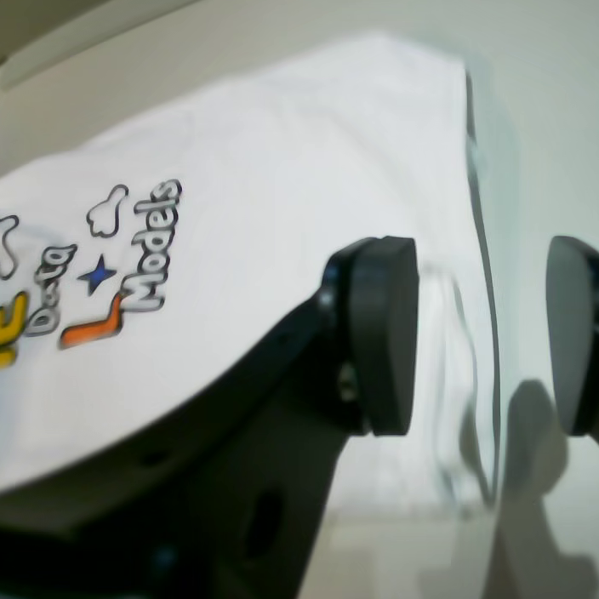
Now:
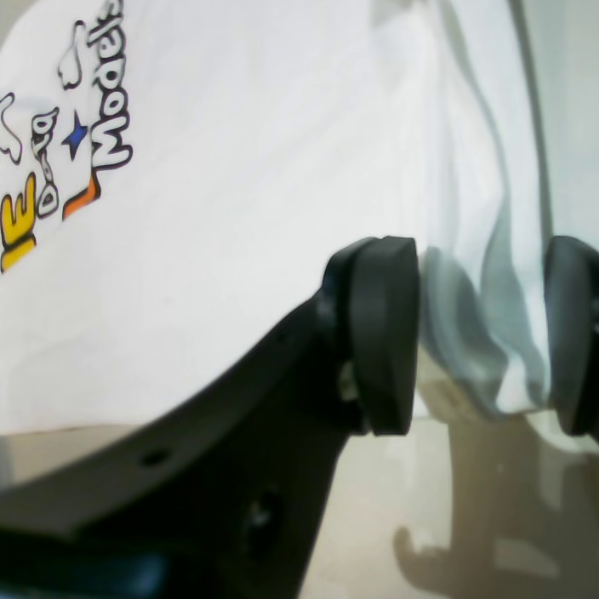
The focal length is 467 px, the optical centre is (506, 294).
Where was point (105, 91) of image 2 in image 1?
[147, 251]
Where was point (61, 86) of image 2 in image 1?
[89, 231]
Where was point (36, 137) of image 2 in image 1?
[46, 266]
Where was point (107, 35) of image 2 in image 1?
[160, 210]
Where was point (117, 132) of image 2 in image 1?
[153, 285]
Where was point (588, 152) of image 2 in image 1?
[530, 373]
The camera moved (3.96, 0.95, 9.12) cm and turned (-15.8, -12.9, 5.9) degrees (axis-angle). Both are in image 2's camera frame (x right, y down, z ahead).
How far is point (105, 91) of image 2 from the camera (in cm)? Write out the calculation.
In image 1: (147, 251)
Lens distortion: small
Without the rotation = (147, 251) rotated by (15.8, 12.9, -5.9) degrees = (270, 159)
Parallax in x = 270 - 105 = 165 px
Pixels from centre = 270 - 506 = -236 px
Depth = (focal length * move right - pixels from centre * move ahead) / parallax = (467 * 3.96 - (-236) * 9.12) / 165 = (1849.32 - (-2152.32)) / 165 = 4001.64 / 165 = 24.3 cm
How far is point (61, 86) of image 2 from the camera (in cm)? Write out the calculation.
In image 1: (89, 231)
Lens distortion: too large to triangulate
Depth by eye ~ 26.6 cm
